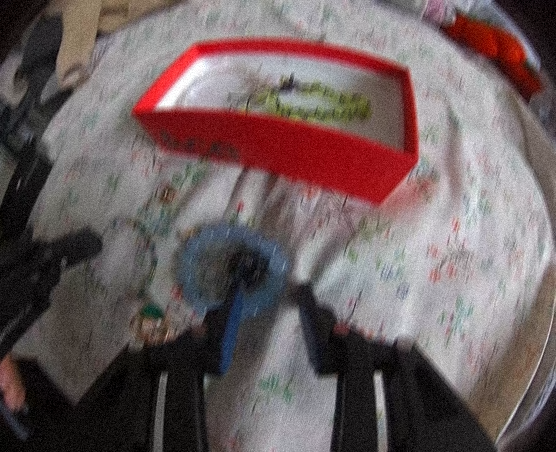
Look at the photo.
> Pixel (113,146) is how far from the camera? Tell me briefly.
Looks like 161 mm.
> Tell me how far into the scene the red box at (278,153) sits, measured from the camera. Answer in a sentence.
It's roughly 117 mm from the lens.
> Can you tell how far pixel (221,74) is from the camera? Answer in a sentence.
It's about 136 mm away.
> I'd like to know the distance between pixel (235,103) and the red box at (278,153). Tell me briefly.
Roughly 48 mm in a straight line.
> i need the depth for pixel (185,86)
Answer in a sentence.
It's about 135 mm away.
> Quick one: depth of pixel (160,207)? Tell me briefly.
Depth: 147 mm.
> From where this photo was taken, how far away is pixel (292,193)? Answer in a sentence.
Pixel (292,193) sits about 139 mm away.
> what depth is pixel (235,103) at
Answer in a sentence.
That's 120 mm.
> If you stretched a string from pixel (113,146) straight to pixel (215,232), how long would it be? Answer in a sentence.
I'd say 156 mm.
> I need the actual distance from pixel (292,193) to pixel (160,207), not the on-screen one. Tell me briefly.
About 100 mm.
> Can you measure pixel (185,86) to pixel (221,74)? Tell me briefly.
32 mm
